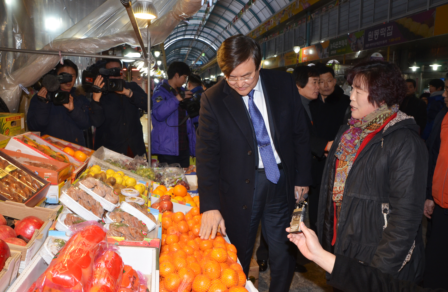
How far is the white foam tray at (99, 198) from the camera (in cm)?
181.7
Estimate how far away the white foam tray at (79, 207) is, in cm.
167.4
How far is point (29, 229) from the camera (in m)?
1.548
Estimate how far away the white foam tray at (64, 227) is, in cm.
154.3
